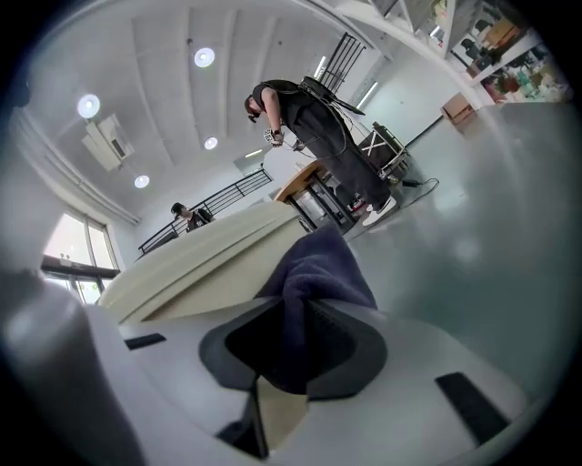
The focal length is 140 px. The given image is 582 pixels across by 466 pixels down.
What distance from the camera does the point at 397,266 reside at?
42.3cm

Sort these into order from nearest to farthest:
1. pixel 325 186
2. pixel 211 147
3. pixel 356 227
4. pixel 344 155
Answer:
1. pixel 344 155
2. pixel 356 227
3. pixel 325 186
4. pixel 211 147

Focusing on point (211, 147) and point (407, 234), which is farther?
point (211, 147)

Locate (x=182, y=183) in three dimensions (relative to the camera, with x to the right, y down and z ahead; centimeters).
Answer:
(-473.3, -193.7, 484.6)

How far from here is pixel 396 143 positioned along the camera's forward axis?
194.0cm

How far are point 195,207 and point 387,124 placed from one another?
25.210ft

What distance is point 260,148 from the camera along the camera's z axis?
6376 mm

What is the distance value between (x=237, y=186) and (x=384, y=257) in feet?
19.810

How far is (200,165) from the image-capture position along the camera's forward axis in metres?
5.221

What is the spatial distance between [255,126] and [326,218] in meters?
6.632

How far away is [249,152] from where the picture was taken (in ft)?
20.146

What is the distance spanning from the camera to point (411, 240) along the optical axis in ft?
1.530

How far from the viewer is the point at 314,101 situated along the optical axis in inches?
30.78

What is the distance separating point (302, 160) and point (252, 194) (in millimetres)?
2574

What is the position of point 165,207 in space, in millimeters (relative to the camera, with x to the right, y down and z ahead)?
(-5197, -834, 4453)

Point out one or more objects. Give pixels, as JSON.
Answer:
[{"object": "dark blue cloth", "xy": [316, 273]}]

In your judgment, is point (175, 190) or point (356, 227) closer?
point (356, 227)

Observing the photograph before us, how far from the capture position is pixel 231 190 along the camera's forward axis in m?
5.428
